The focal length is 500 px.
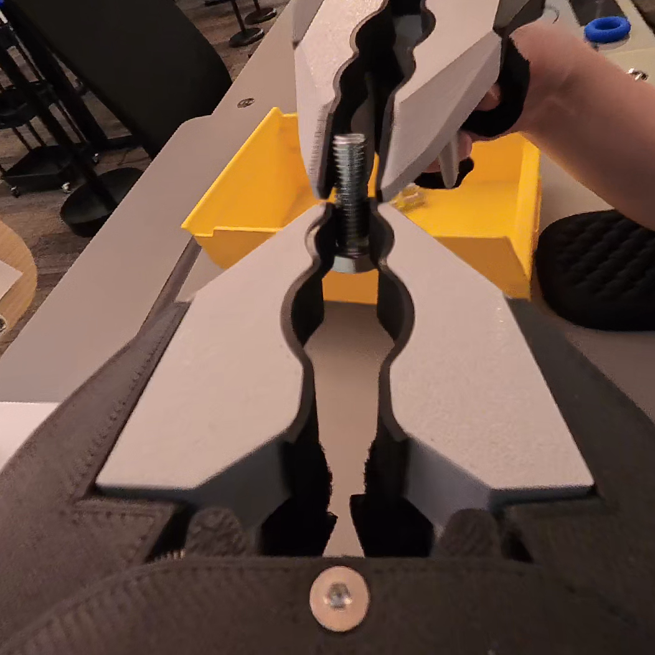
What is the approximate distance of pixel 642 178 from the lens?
0.307 meters

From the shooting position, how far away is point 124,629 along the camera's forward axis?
55 millimetres

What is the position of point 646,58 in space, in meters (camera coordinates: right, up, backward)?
(0.426, 0.359, -0.595)

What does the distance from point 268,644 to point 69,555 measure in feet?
0.088

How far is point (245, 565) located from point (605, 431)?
51 millimetres

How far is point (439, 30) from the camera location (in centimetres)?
14.1

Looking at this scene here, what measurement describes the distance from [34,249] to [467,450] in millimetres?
2404

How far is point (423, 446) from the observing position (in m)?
0.072

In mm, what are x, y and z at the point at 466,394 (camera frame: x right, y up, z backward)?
(21, -9, -78)

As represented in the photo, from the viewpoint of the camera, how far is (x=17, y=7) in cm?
76.5

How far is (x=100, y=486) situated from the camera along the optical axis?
71mm

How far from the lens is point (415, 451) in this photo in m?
0.072

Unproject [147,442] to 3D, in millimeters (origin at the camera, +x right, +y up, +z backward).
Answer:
(-25, -15, -75)

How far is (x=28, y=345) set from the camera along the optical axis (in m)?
0.563

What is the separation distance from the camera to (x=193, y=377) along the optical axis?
8.3 cm
